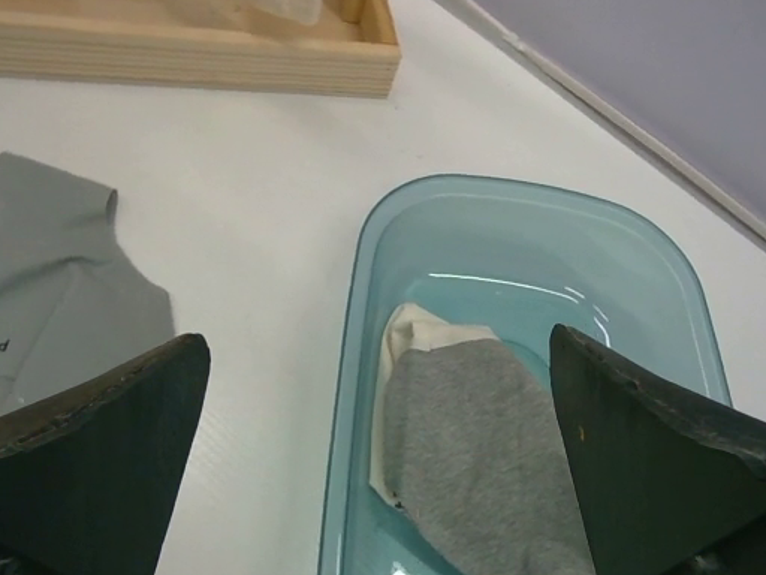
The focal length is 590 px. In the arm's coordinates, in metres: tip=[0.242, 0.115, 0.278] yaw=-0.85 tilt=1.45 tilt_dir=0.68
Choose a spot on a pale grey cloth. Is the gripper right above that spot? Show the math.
Pale grey cloth: pixel (476, 463)
Where the gripper would land: (272, 522)
Gap right in the image ≈ 0.114 m
Gap up in the image ≈ 0.030 m
Image right, in the arm's axes = (cos(yaw), sin(yaw)) = (cos(-0.85), sin(-0.85)) = (0.660, -0.751)
Image up, in the arm's axes = (-sin(yaw), cos(yaw)) = (0.751, 0.660)
Move = gap right * image right + gap up * image up = 0.114 * (0.660, -0.751) + 0.030 * (0.751, 0.660) = (0.098, -0.066) m
Target = tip + move = (0.242, 0.115) + (0.098, -0.066) = (0.340, 0.049) m
Distance to move = sqrt(0.098^2 + (-0.066)^2) = 0.118 m
Lined up (within 0.02 m)? 0.118 >= 0.02, so no
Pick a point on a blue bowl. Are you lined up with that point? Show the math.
Blue bowl: pixel (519, 258)
Where the gripper would land: (272, 522)
Gap right in the image ≈ 0.168 m
Gap up in the image ≈ 0.192 m
Image right, in the arm's axes = (cos(yaw), sin(yaw)) = (cos(-0.85), sin(-0.85)) = (0.660, -0.751)
Image up, in the arm's axes = (-sin(yaw), cos(yaw)) = (0.751, 0.660)
Move = gap right * image right + gap up * image up = 0.168 * (0.660, -0.751) + 0.192 * (0.751, 0.660) = (0.255, 0.001) m
Target = tip + move = (0.242, 0.115) + (0.255, 0.001) = (0.497, 0.116) m
Distance to move = sqrt(0.255^2 + 0.001^2) = 0.255 m
Lined up (within 0.02 m)? 0.255 >= 0.02, so no
